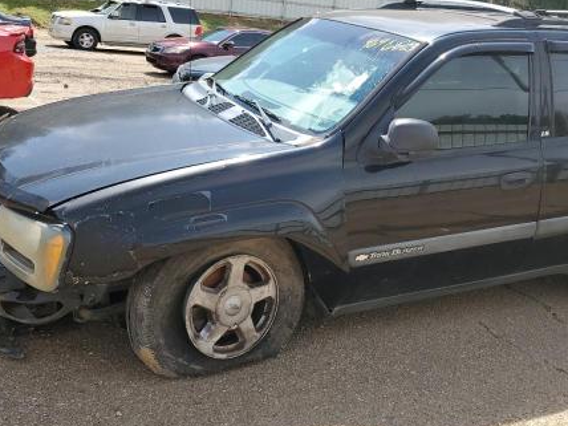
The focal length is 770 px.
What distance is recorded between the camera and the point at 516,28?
4.42 meters

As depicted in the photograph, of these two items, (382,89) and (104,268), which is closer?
(104,268)

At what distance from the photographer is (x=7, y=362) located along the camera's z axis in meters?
3.69

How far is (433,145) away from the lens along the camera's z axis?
3.77 m

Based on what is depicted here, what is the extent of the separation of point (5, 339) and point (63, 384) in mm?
397

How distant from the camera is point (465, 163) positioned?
13.4 feet

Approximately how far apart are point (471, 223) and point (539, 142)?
67cm

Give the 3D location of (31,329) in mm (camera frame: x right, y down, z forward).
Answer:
(-1260, 583, 3953)

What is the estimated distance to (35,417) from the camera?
3.30 metres

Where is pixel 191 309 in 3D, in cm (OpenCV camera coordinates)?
(-42, 45, 360)

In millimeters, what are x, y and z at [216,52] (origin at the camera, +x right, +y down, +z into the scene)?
(-1570, -3780, 18208)

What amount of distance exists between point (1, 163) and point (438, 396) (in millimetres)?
2386

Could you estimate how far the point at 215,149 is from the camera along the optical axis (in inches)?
144

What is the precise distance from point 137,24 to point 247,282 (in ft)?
66.3

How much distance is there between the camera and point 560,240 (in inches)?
181

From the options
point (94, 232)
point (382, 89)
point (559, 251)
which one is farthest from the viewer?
point (559, 251)

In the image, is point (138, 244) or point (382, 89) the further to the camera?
point (382, 89)

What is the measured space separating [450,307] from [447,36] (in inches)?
67.5

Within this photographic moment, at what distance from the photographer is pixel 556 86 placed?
4451mm

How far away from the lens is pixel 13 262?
3404 millimetres

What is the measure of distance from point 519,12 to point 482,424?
2.60 metres

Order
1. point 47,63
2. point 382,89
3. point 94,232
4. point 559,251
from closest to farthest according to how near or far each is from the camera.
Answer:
point 94,232 → point 382,89 → point 559,251 → point 47,63
